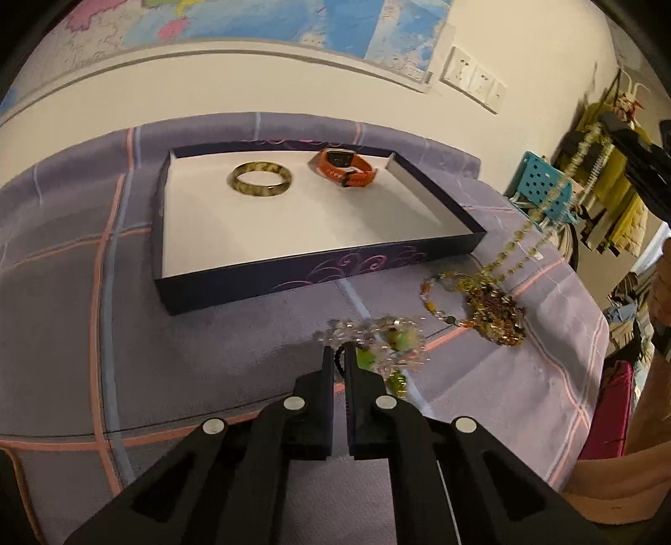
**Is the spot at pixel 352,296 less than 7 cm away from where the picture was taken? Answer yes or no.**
no

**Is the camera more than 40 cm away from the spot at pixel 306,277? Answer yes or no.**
no

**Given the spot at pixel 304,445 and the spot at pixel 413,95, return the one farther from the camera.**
the spot at pixel 413,95

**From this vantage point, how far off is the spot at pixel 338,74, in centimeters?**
28.6 cm

